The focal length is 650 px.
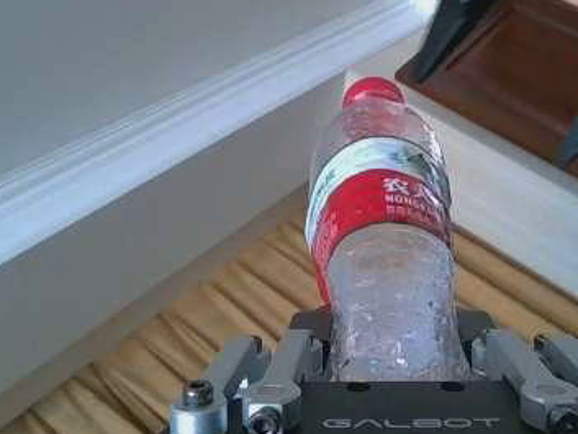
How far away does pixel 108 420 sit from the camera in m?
1.95

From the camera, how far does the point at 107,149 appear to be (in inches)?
66.64

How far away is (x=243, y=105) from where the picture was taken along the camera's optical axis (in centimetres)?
188.6

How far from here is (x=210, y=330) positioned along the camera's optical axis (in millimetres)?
2176

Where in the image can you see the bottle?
[380, 251]

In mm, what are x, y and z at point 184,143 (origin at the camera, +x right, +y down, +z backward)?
(-280, -201, -1777)

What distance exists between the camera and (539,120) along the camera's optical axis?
6.145 ft

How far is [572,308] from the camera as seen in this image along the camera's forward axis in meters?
2.13

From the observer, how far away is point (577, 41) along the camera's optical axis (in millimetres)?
1886

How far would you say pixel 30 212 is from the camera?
1.56 meters
